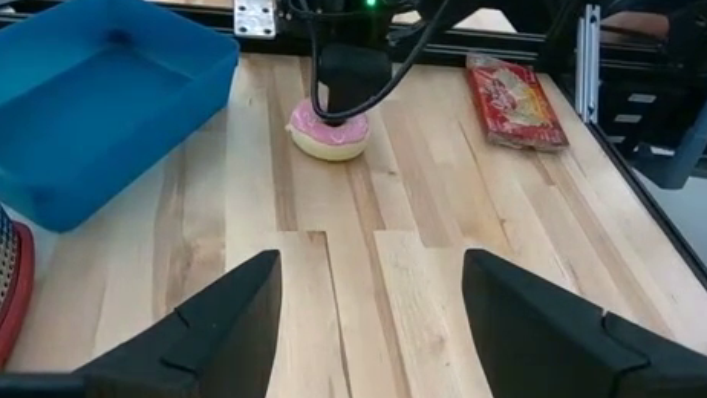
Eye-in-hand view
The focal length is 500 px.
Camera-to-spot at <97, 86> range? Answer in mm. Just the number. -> 510
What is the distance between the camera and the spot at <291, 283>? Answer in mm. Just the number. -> 401
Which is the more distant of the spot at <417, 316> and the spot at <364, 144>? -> spot at <364, 144>
